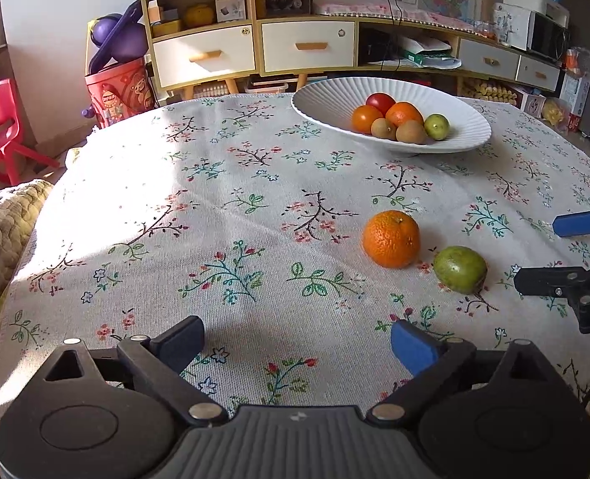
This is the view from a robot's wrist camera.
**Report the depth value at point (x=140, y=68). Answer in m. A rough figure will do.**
0.92 m

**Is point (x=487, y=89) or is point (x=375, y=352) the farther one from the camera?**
point (x=487, y=89)

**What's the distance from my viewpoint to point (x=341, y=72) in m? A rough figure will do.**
1.15 m

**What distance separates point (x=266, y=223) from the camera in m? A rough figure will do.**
0.21 m

